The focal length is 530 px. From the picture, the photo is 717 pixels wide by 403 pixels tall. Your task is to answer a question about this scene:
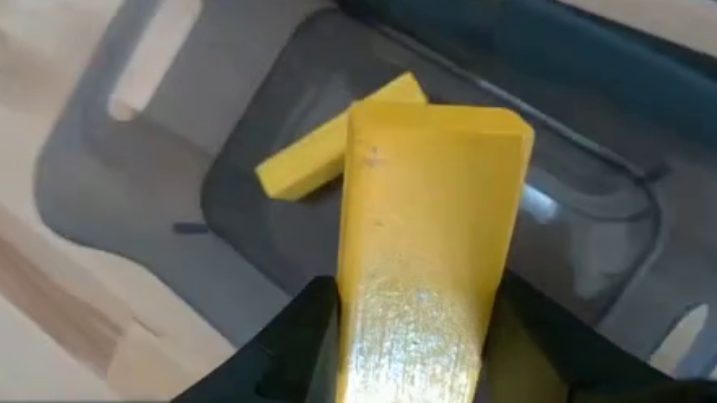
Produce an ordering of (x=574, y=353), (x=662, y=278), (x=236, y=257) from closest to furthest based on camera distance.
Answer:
(x=574, y=353) < (x=662, y=278) < (x=236, y=257)

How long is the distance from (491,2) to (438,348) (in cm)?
14.0

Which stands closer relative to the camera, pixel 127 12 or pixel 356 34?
pixel 356 34

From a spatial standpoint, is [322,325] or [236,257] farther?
[236,257]

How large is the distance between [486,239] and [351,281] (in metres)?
0.02

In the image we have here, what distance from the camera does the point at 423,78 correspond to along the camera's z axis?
0.22 metres

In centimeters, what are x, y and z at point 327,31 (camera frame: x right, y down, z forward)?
(-1.4, -7.6, 23.8)

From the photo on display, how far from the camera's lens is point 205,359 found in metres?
0.25

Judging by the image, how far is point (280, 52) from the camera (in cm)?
24.5

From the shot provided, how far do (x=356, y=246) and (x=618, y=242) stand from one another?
0.14 meters

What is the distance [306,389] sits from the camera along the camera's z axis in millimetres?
62

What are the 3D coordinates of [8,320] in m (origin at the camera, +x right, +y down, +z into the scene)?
(-0.198, 0.068, 0.289)

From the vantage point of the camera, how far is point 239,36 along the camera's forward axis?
25.6 cm

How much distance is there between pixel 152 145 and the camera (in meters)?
0.27

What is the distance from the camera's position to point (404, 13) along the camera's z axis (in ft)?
0.71

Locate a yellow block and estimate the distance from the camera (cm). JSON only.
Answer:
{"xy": [428, 238], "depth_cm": 8.8}

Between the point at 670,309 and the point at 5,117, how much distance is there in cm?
35.0

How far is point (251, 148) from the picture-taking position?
9.70 inches
